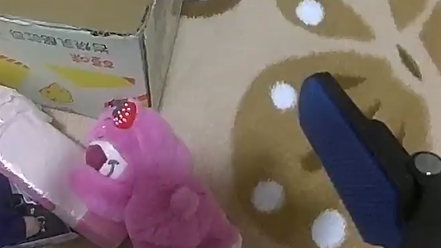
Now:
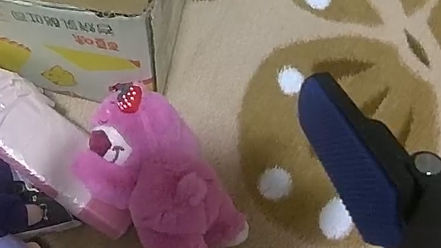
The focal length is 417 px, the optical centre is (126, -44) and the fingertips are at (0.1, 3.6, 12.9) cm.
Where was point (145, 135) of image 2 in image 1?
[140, 149]
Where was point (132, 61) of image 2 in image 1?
[127, 79]
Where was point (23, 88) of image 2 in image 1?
[21, 105]
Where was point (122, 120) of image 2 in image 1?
[117, 135]
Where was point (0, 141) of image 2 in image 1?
out of view
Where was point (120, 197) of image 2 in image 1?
[115, 210]
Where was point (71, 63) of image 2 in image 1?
[67, 80]
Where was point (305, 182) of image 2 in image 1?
[297, 196]
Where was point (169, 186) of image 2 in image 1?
[163, 200]
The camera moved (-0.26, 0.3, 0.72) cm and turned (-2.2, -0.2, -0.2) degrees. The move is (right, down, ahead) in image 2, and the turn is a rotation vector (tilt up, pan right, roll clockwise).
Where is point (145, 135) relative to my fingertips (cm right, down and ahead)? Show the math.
In image 1: (140, 149)
Lens distortion: too large to triangulate
Depth: about 20.6 cm
Right of the camera: about 1.0 cm
Down from the camera: about 9.4 cm
From the fingertips = (right, down, depth) - fingertips = (1.0, 9.4, 20.6) - (0.1, 3.6, 12.9) = (0.9, 5.8, 7.7) cm
Between the fingers? no
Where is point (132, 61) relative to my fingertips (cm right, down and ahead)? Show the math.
In image 1: (127, 79)
Lens distortion: small
With the camera's turn undone = (127, 79) rotated by (2.2, 0.2, 0.2) degrees = (128, 62)
Shift in x = 128 - 132 = -4 px, too small to triangulate
Depth: about 22.6 cm
Right of the camera = (x - centre x) * depth / focal length = (132 - 126) * 22.6 / 417 = 0.3 cm
Down from the camera = (y - centre y) * depth / focal length = (61 - (-44)) * 22.6 / 417 = 5.7 cm
From the fingertips = (right, down, depth) - fingertips = (0.3, 5.7, 22.6) - (0.1, 3.6, 12.9) = (0.2, 2.1, 9.7) cm
Between the fingers? no
